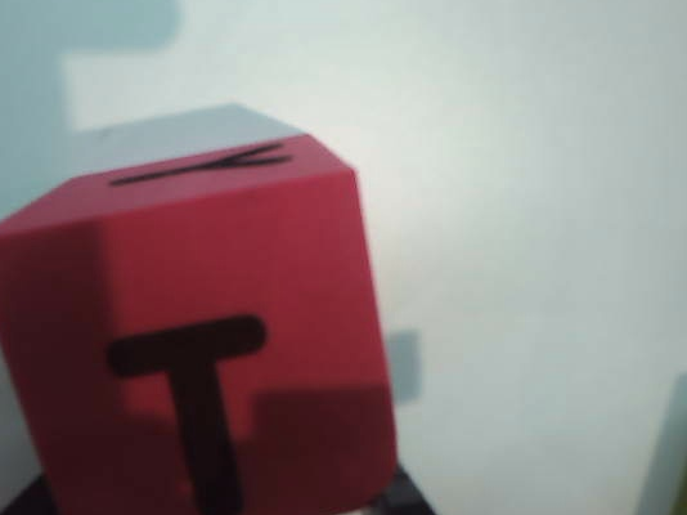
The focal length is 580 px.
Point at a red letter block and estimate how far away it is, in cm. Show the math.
Pixel: (182, 303)
Edge pixels: (14, 382), (376, 313)
Size in pixels = sqrt((376 - 14)^2 + (382 - 313)^2) = 369 px
Real size: about 4.5 cm
Distance from the camera = focal length * real size / size in pixels = 580 * 4.5 / 369 = 7.1 cm
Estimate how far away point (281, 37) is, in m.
0.12
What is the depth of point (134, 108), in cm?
11.9
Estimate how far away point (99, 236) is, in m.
0.07
